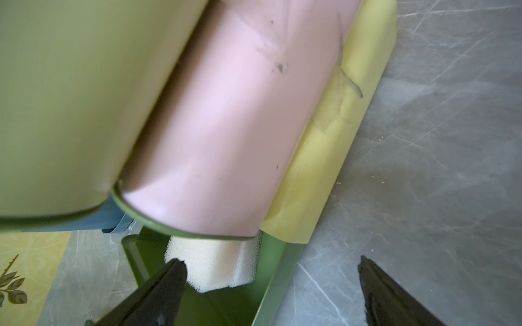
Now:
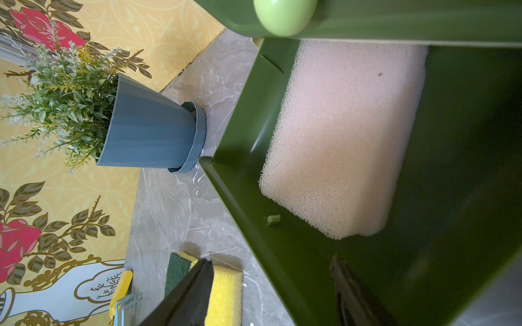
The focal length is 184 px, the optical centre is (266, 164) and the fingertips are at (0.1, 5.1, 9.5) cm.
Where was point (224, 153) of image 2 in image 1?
[147, 234]
